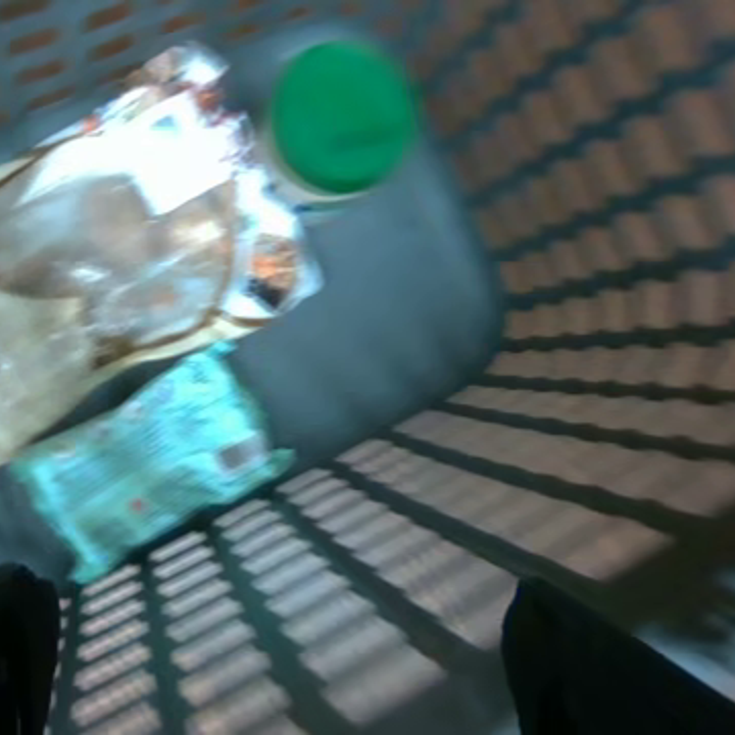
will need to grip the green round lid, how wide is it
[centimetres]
About 6.8 cm
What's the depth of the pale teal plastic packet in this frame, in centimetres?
About 34.1 cm
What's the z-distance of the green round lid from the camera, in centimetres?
About 30.4 cm
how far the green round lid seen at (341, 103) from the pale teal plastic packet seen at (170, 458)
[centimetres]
About 19.2 cm
